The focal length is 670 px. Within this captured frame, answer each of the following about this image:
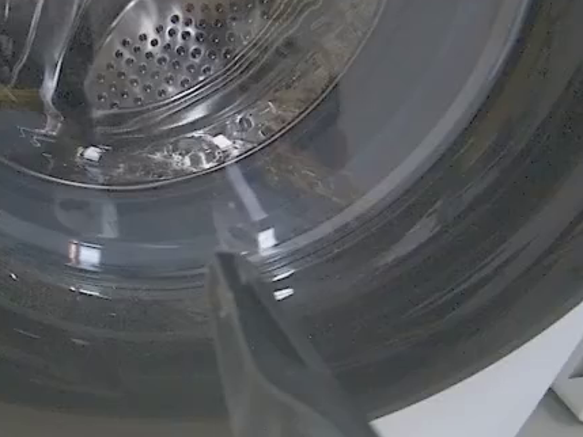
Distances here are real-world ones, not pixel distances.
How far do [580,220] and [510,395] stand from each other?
0.599ft

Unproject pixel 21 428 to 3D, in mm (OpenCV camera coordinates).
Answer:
(-139, 111, 324)

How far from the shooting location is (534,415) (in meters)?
0.877

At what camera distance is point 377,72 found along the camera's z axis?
35.9cm

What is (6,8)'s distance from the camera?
0.288 meters

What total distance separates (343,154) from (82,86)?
141mm

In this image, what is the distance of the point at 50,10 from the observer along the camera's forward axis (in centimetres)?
29.6

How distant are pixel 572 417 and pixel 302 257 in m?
0.651

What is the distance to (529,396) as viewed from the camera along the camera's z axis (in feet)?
1.651

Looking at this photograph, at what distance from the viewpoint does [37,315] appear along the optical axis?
12.27 inches

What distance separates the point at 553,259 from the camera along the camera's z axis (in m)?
0.367

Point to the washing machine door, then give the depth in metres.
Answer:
(178,105), 0.346 metres

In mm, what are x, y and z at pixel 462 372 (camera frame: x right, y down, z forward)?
(86, 82, 389)

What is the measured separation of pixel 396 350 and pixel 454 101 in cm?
12.9

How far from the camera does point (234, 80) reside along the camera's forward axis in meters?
0.349
